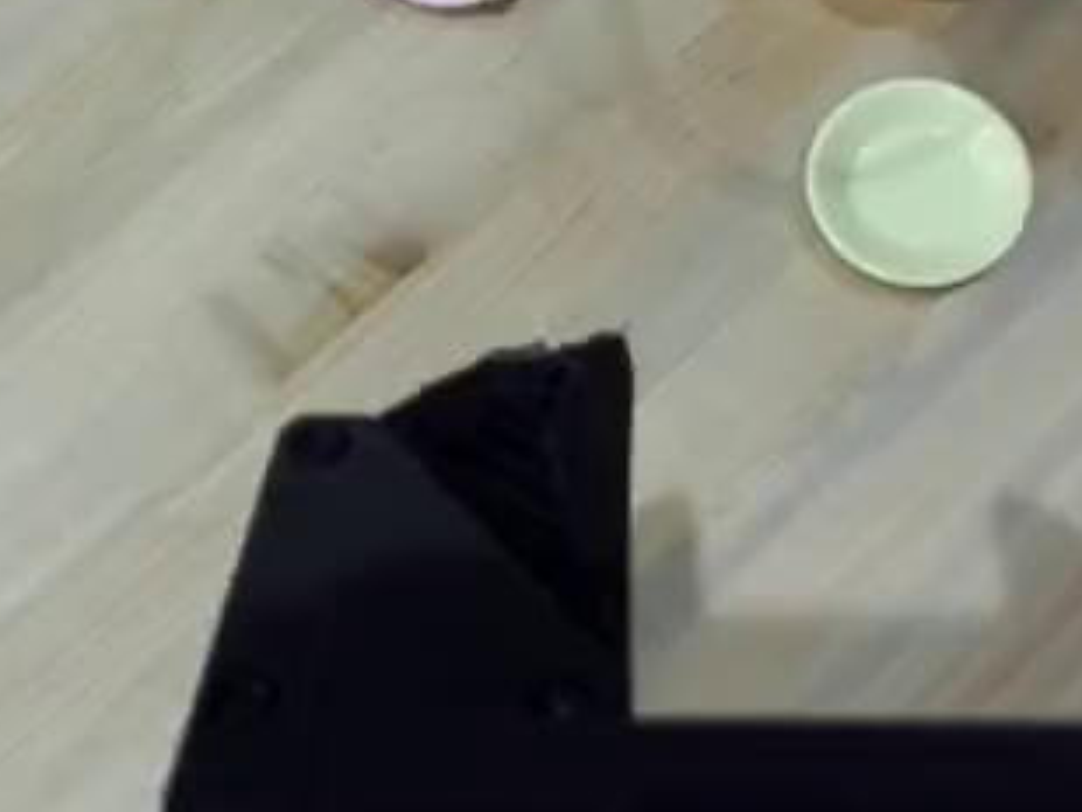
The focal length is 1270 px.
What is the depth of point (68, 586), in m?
0.437
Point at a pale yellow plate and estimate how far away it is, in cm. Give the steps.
Pixel: (919, 169)
Edge pixels: (839, 105), (995, 261)
Size in pixels = √((995 - 839)² + (261 - 105)²) = 221 px
Actual size ≈ 7.9 cm
Depth = focal length · actual size / size in pixels = 1270 · 7.9 / 221 = 45.4 cm
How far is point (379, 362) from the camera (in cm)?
45.5
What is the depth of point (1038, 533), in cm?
42.6
